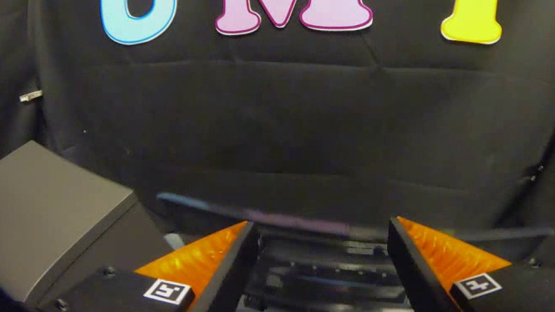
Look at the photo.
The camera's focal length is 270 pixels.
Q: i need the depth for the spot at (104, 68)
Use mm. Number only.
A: 705
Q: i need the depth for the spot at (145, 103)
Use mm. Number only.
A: 746
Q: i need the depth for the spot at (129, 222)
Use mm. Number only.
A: 284
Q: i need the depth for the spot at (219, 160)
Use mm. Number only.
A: 806
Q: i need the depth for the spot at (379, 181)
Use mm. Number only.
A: 725
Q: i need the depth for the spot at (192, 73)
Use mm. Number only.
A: 655
